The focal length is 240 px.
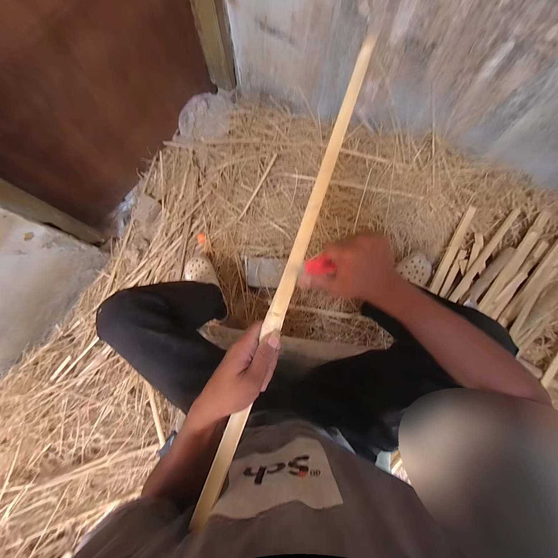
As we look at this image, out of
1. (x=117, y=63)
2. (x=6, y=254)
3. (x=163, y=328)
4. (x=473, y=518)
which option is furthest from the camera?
(x=117, y=63)

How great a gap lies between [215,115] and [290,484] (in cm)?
123.1

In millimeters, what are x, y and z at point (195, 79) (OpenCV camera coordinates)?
(-341, -813, 969)

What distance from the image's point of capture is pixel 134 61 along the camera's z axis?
0.750 m

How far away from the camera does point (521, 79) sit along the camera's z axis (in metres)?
0.560

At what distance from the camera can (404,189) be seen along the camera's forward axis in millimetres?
796

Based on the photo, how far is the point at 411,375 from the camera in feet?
1.477

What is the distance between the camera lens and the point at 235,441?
286 mm

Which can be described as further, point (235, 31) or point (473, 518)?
point (235, 31)

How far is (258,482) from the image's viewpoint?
0.303 metres

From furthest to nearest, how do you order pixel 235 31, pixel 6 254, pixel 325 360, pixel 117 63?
pixel 235 31 > pixel 117 63 > pixel 6 254 > pixel 325 360

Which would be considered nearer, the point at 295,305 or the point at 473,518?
the point at 473,518

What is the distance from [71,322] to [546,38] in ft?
5.051

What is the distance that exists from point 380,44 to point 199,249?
0.841m

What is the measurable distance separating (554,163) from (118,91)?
1.298 meters

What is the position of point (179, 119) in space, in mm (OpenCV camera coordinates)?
(-426, -681, 1014)

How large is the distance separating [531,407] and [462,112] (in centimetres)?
76.5

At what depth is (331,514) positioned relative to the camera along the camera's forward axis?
24.1 cm

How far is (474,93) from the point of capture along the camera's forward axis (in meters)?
0.626

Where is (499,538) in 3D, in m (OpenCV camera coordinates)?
(0.276, 0.324, 0.297)

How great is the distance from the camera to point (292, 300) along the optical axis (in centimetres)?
82.8

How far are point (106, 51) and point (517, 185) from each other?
126.5cm

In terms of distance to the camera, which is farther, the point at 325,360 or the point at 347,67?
the point at 347,67
